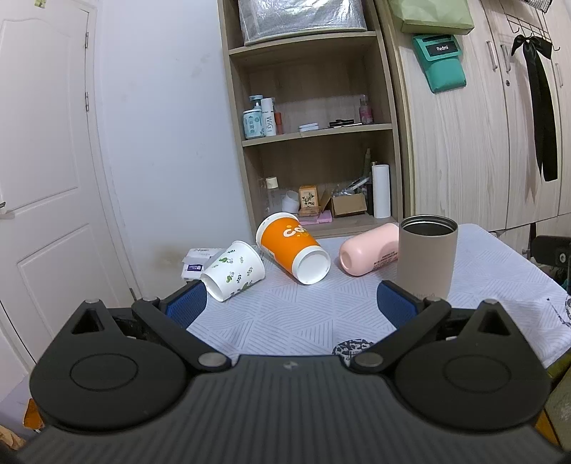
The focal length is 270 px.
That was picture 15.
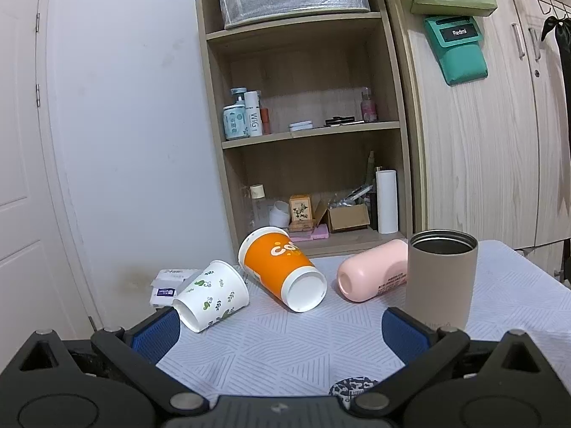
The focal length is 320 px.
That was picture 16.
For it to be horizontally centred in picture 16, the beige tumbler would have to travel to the left.
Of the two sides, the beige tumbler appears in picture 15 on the right.
